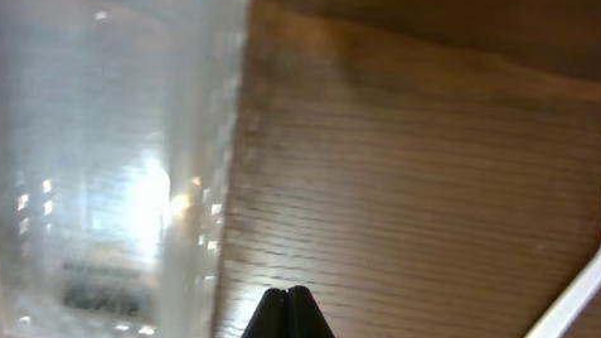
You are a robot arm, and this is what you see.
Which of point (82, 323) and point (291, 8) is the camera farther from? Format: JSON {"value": "point (82, 323)"}
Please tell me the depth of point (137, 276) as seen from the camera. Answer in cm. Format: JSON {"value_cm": 18.2}
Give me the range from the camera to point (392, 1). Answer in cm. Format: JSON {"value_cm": 14.3}
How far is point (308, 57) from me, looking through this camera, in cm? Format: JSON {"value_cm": 15.0}
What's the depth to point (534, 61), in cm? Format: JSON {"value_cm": 14.8}
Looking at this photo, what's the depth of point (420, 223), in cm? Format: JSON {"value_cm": 17.0}
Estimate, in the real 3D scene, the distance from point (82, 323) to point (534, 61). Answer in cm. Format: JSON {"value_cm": 22.4}
